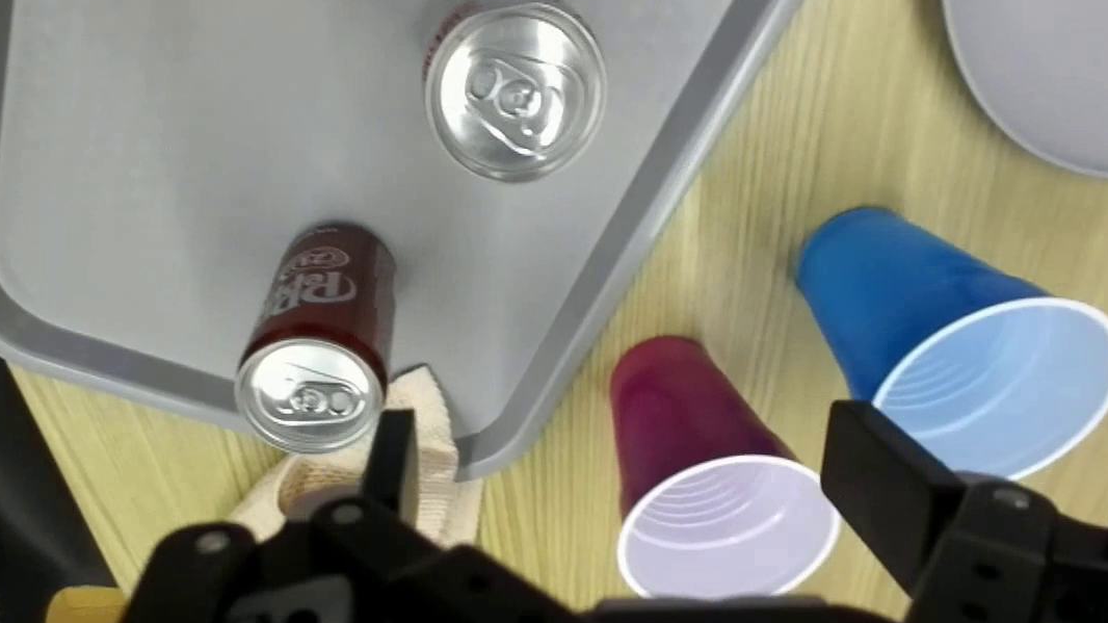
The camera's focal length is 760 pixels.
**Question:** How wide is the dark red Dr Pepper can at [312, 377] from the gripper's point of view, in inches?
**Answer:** 1.9 in

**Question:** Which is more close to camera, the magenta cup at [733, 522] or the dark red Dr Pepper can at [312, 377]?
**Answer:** The dark red Dr Pepper can

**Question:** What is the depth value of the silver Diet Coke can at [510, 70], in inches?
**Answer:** 8.7 in

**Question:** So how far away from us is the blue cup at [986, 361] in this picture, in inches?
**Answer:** 13.1 in

